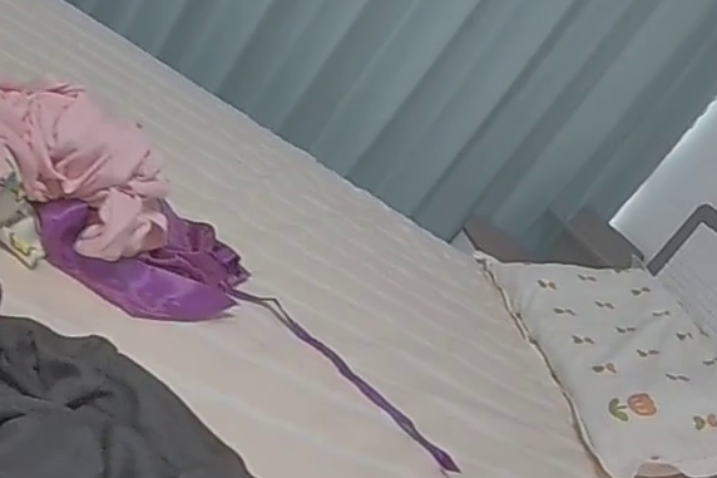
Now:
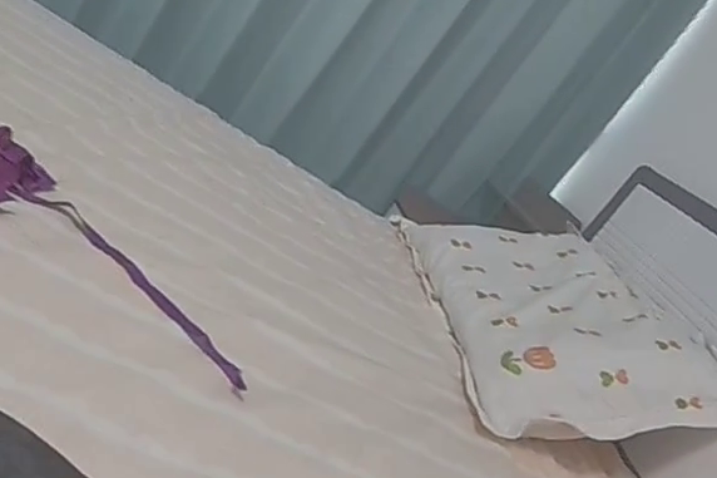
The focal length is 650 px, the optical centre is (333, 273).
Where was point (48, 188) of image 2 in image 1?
[245, 280]
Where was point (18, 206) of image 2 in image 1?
[238, 309]
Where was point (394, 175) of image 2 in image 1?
[462, 204]
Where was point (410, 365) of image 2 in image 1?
[537, 417]
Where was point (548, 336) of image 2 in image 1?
[645, 382]
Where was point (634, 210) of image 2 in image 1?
[698, 248]
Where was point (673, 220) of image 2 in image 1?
out of view
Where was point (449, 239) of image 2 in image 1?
[535, 278]
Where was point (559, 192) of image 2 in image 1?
[618, 222]
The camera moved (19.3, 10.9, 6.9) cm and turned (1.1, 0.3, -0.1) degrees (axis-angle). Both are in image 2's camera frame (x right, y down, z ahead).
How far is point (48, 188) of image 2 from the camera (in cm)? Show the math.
Match in image 1: (245, 280)
Lens distortion: too large to triangulate
Estimated depth ≈ 63.2 cm
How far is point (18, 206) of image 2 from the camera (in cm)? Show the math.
Match in image 1: (238, 309)
Lens distortion: too large to triangulate
Estimated depth ≈ 57.2 cm
